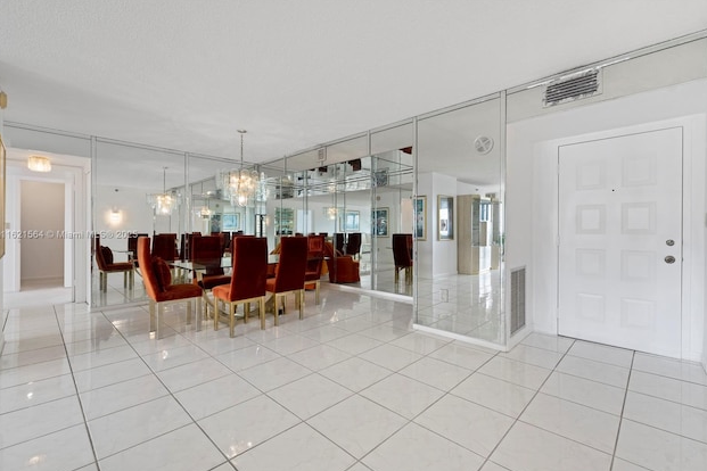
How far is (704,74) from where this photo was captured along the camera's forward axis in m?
2.22

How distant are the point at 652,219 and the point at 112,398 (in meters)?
4.86

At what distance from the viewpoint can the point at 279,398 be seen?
7.24 feet

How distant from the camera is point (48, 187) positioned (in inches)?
298

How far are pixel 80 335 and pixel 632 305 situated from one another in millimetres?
5953

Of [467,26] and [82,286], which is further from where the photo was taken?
[82,286]

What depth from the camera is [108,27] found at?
7.41 ft

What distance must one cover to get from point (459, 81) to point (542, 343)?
2.84 meters

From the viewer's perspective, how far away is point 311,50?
254cm

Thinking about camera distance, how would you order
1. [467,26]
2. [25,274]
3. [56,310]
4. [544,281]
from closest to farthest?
[467,26] → [544,281] → [56,310] → [25,274]

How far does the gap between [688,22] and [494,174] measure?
1.65m

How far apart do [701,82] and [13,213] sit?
32.8ft

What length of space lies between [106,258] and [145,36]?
412 cm

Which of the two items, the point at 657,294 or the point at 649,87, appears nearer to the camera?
the point at 649,87

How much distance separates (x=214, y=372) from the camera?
2.61 meters

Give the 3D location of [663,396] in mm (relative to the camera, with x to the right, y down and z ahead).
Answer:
(2218, 1154, 2213)

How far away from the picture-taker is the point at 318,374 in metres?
2.57

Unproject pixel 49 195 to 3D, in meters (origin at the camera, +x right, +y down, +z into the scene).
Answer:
(-7.32, -0.97, 7.59)

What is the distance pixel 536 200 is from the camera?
12.1 feet

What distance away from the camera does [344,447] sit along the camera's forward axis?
1.72m

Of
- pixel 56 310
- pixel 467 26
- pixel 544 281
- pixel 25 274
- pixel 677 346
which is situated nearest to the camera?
pixel 467 26

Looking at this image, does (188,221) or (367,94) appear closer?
(367,94)

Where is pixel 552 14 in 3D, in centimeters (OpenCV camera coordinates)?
(135, -150, 210)
